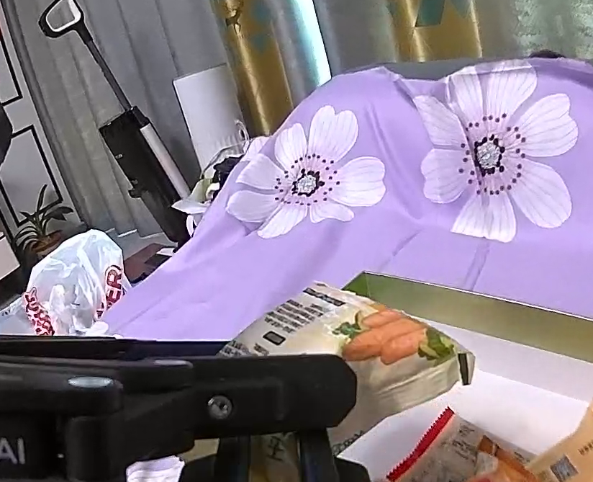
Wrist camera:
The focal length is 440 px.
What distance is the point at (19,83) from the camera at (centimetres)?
About 198.7 centimetres
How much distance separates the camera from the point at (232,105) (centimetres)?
About 120.5 centimetres
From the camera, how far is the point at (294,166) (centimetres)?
About 70.6 centimetres
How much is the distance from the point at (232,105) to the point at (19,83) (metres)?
About 1.628 metres
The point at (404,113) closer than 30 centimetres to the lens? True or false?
False
